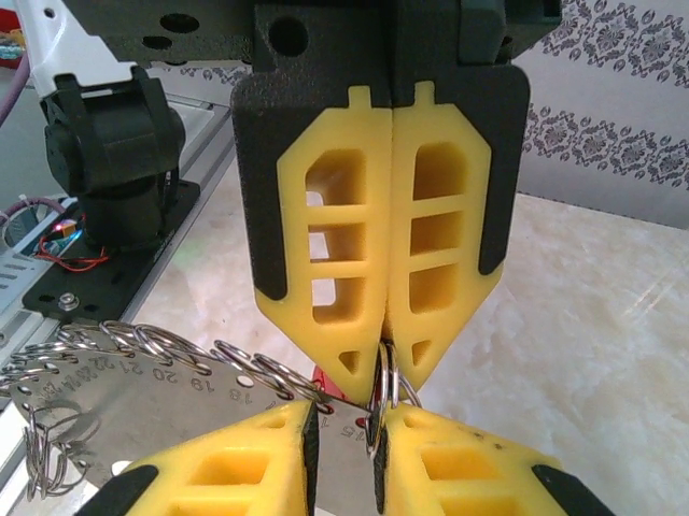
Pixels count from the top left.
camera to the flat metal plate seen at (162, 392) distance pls 0.112 metres
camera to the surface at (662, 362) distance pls 0.405 metres
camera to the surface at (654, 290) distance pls 0.488 metres
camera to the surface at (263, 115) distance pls 0.068 metres
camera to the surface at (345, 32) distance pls 0.070 metres
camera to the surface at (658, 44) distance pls 0.521 metres
